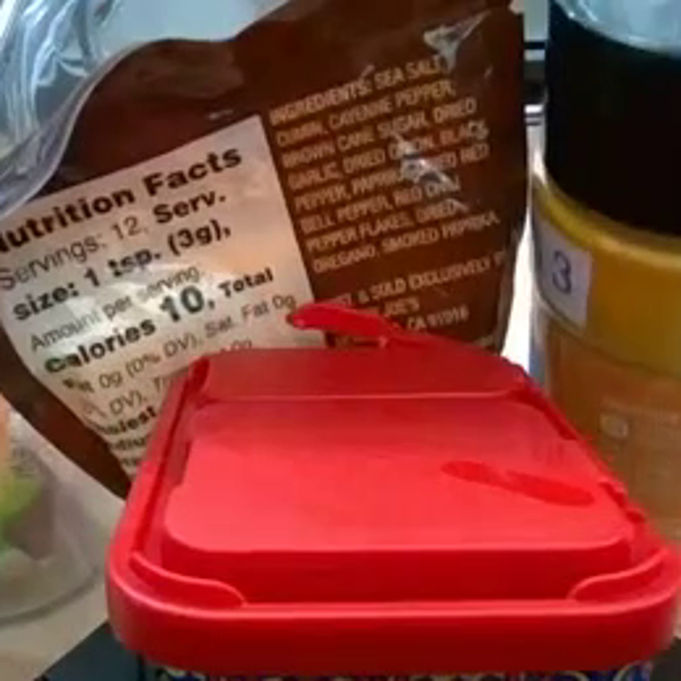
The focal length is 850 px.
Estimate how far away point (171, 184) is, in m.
0.097
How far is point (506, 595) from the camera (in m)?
0.064
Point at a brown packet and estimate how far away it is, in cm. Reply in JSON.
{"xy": [289, 171], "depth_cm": 9.6}
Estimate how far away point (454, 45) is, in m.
0.090
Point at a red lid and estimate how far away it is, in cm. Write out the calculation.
Position in the image: (383, 525)
Endpoints: (132, 491), (622, 491)
Span in pixels = 622 - 132 = 490 px
Real span: about 4.1 cm
Distance = focal length * real span / span in pixels = 850 * 4.1 / 490 = 7.1 cm
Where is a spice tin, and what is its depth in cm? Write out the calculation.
Position in the image: (394, 577)
Endpoints: (116, 625), (671, 625)
Span in pixels = 671 - 116 = 555 px
Real span: about 4.1 cm
Distance = focal length * real span / span in pixels = 850 * 4.1 / 555 = 6.3 cm
